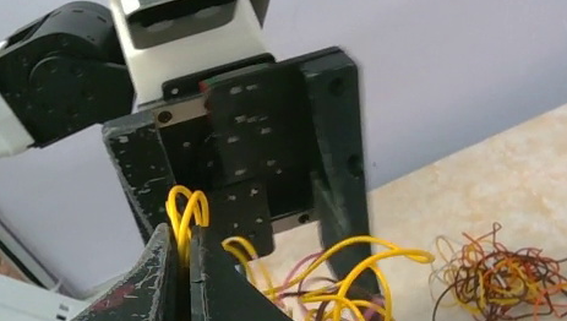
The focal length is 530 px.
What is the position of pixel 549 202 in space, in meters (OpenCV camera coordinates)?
(0.258, 0.042, 0.562)

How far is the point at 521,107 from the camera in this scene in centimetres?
71.5

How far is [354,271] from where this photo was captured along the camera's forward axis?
0.209 meters

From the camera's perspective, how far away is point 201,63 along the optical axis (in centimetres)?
21.7

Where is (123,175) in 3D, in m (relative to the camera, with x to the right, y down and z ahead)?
(-0.062, 0.006, 0.198)

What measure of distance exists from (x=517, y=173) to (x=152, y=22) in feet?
1.706

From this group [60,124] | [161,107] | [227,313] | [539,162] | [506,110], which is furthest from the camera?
[506,110]

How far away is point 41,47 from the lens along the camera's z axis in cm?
26.0

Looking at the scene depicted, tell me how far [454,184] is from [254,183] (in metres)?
0.454

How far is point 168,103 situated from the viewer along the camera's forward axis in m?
0.211

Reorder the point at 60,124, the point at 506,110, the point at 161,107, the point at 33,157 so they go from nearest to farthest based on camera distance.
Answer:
the point at 161,107 → the point at 60,124 → the point at 33,157 → the point at 506,110

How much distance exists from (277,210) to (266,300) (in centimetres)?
15.8

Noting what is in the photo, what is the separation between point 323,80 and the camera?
21.0 cm

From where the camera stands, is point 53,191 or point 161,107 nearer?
point 161,107

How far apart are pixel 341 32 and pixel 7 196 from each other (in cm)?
49.4

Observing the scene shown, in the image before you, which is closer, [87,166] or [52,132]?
[52,132]

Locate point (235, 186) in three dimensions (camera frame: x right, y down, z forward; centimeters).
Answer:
(-2.2, 1.2, 23.4)

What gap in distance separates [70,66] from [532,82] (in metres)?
0.605

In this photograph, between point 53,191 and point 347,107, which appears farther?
point 53,191

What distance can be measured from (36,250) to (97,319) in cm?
75.3

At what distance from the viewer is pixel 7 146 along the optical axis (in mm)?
290

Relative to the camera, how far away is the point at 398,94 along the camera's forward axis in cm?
68.9

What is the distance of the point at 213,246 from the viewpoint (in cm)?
12.1
